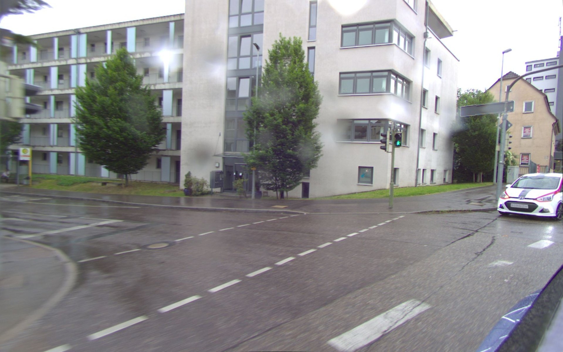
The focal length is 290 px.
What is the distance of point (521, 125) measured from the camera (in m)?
33.5

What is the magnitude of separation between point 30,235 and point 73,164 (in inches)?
1044

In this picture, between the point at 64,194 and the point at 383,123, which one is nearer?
the point at 383,123

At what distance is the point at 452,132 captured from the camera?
87.2 ft

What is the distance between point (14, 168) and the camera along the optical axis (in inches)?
1055

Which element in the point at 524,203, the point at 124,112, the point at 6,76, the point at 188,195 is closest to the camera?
the point at 6,76

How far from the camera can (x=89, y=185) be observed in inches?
967

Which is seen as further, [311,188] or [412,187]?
[311,188]

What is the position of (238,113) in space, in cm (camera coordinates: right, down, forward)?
(-288, -411, 2121)

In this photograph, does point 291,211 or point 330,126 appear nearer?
point 291,211

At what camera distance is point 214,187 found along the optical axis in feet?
66.0

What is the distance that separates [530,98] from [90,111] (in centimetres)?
4385

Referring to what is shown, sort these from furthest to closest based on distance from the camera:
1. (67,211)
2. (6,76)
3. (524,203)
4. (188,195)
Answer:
(188,195) → (67,211) → (524,203) → (6,76)

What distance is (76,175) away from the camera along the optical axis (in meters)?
28.5

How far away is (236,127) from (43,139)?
86.2 feet

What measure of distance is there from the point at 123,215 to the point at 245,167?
6569 millimetres

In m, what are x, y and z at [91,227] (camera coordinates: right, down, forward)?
(-5.89, 1.67, 9.21)

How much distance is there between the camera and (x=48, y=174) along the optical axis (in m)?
28.8

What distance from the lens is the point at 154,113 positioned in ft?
74.0

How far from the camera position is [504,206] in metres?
10.5

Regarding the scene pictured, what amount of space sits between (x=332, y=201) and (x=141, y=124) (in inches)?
613

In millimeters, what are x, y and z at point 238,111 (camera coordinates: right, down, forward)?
(-2892, -4309, 21254)

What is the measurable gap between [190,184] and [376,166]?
12.0 metres
